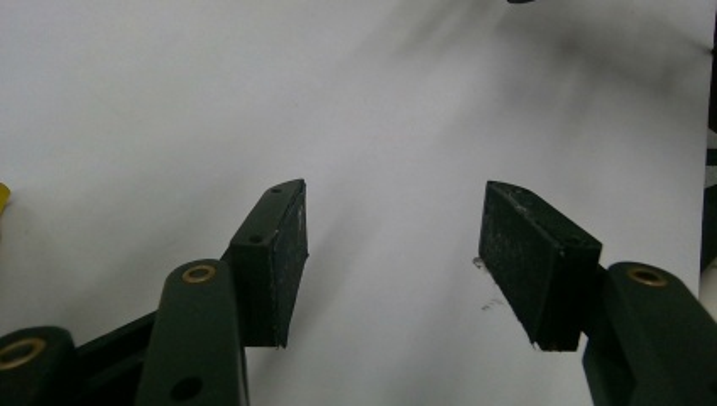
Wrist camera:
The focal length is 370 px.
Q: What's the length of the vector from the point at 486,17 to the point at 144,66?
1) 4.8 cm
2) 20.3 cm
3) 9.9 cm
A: 2) 20.3 cm
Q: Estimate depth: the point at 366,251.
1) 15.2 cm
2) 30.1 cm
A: 1) 15.2 cm
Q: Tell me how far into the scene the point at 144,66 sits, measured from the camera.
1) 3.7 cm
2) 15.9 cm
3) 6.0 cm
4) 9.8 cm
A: 2) 15.9 cm
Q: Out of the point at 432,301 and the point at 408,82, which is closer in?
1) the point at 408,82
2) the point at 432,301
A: 2) the point at 432,301
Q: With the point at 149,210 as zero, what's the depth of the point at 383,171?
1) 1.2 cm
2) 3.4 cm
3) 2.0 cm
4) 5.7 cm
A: 2) 3.4 cm
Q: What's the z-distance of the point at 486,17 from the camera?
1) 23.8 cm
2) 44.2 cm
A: 1) 23.8 cm
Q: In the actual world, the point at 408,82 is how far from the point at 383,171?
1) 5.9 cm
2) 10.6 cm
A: 1) 5.9 cm
